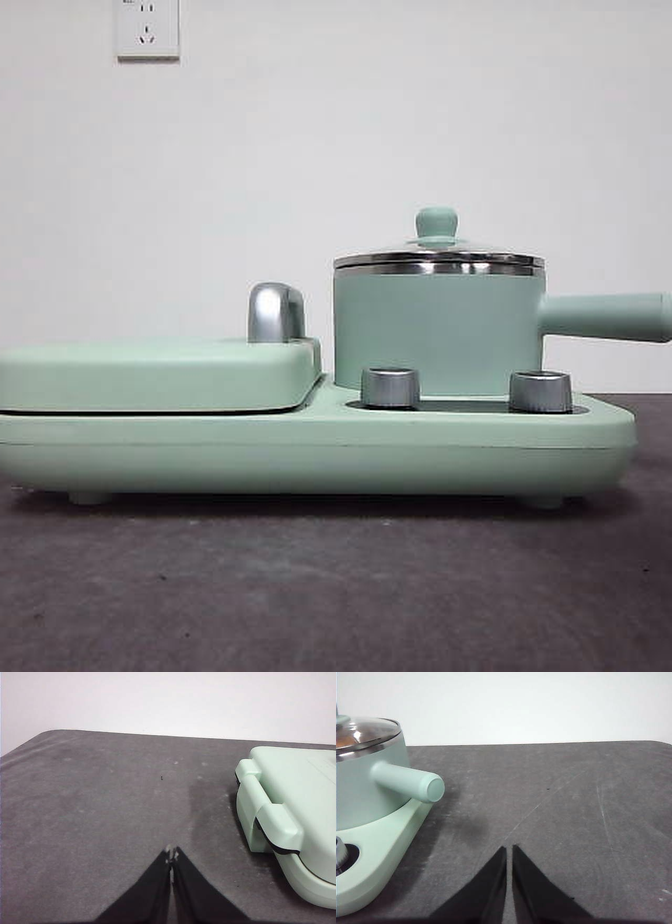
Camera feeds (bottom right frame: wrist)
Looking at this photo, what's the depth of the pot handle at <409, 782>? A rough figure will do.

roughly 24 centimeters

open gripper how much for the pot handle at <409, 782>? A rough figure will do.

roughly 3 centimeters

